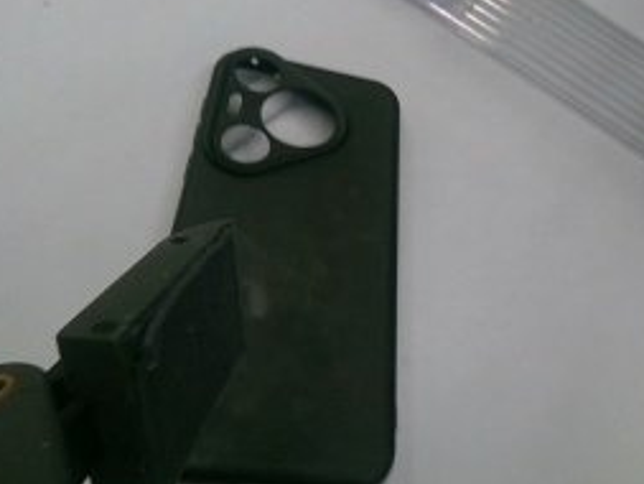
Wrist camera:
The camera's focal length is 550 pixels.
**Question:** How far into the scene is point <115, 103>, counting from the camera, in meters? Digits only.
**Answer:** 0.223

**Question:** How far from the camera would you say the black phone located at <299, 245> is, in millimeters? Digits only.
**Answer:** 193

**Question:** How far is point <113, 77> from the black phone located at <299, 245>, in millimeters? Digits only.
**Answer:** 104

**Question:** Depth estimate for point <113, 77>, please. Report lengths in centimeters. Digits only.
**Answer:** 22.9

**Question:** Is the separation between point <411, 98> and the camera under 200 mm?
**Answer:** No.

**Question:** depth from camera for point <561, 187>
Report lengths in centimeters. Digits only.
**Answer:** 24.1

